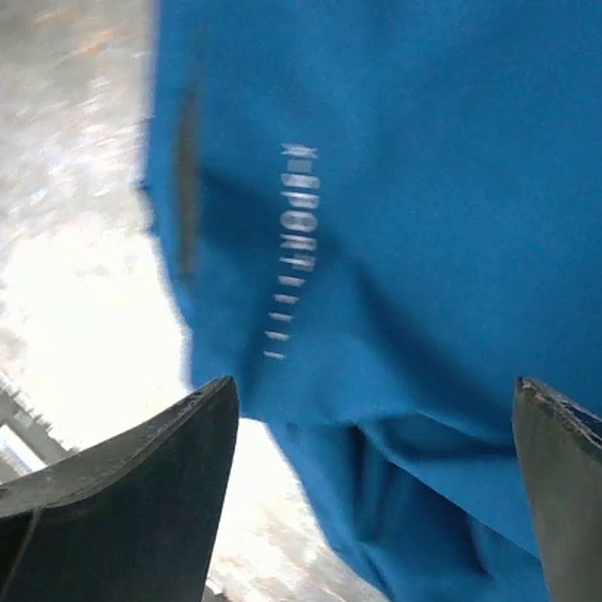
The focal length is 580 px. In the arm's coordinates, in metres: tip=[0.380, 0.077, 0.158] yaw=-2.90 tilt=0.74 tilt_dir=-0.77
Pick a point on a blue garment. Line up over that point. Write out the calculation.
Blue garment: at (476, 178)
Where the gripper would land: (466, 310)
Error right in the picture: about 0.001 m
Error up in the picture: about 0.050 m
Picture right, in the arm's axes = (cos(yaw), sin(yaw)) = (cos(-2.90), sin(-2.90)) = (-0.971, -0.239)
Picture up, in the arm's axes = (-sin(yaw), cos(yaw)) = (0.239, -0.971)
Move = error right * picture right + error up * picture up = 0.001 * (-0.971, -0.239) + 0.050 * (0.239, -0.971) = (0.011, -0.049) m
New position = tip + move = (0.380, 0.077) + (0.011, -0.049) = (0.391, 0.028) m
Length of the move = sqrt(0.011^2 + (-0.049)^2) = 0.050 m
Lined up before the move (within 0.02 m)? 0.050 >= 0.02, so no
